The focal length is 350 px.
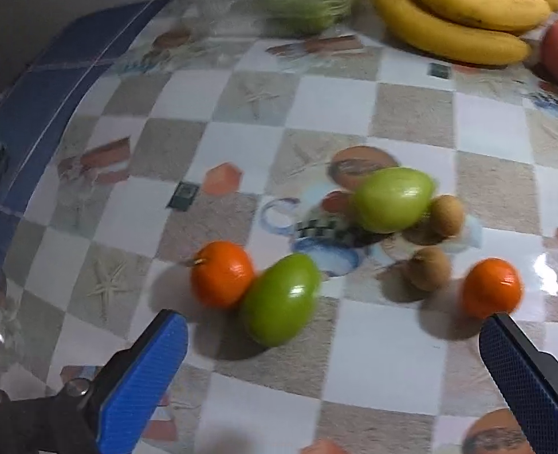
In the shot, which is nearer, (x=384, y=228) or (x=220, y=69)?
(x=384, y=228)

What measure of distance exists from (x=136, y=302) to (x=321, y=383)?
0.137 m

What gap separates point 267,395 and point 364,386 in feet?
0.185

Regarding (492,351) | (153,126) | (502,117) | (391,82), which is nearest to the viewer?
(492,351)

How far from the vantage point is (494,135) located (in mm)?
236

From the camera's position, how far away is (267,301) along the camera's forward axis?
18.2 cm

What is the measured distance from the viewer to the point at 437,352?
183mm

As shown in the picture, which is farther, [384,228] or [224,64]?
[224,64]

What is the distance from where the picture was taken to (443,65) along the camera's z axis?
0.916 ft

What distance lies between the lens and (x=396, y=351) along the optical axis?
18.8 cm

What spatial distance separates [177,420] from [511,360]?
0.191 metres

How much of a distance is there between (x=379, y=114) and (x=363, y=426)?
0.742 feet

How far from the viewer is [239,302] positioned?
19.7 cm

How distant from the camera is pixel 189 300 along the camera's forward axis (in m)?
0.227

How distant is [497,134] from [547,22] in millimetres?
209

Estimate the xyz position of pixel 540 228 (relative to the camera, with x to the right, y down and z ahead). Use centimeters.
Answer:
(18.2, 0.3, 19.8)

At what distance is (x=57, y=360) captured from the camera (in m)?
0.222

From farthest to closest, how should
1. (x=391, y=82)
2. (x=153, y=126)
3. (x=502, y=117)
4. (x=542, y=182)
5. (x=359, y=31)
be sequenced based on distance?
(x=359, y=31), (x=153, y=126), (x=391, y=82), (x=502, y=117), (x=542, y=182)

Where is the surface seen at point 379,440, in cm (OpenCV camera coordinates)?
(5.2, 12.2, 16.7)

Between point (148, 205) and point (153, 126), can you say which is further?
point (153, 126)

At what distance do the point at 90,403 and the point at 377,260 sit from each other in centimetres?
18.5

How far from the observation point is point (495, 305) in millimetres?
162

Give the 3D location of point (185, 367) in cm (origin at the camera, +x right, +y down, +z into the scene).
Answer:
(-6.1, 8.9, 20.7)
